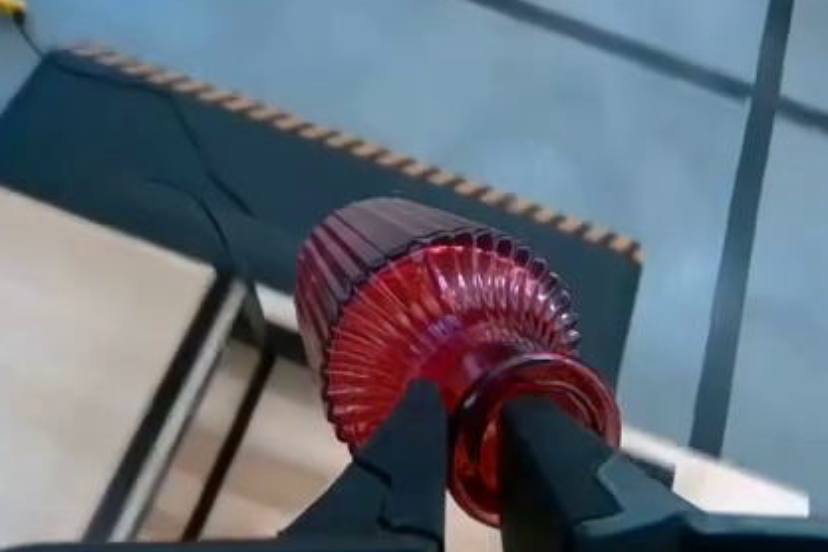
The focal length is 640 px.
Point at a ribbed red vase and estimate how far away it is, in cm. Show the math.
Pixel: (427, 298)
Edges: (326, 407), (569, 299)
Span in pixels = sqrt((569 - 326)**2 + (407 - 299)**2) = 266 px
True span ~ 5.6 cm
Depth = focal length * true span / span in pixels = 640 * 5.6 / 266 = 13.5 cm
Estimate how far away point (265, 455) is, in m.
0.442
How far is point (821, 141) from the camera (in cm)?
171.5
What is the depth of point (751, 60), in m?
1.784
